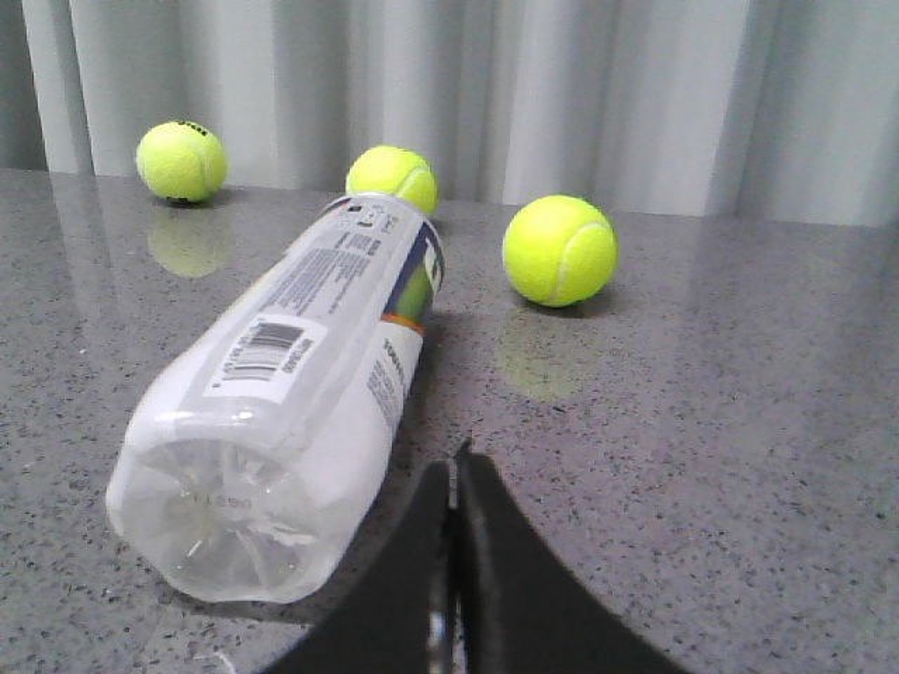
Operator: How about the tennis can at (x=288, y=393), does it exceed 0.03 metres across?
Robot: yes
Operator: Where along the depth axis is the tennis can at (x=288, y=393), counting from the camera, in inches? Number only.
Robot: 7.2
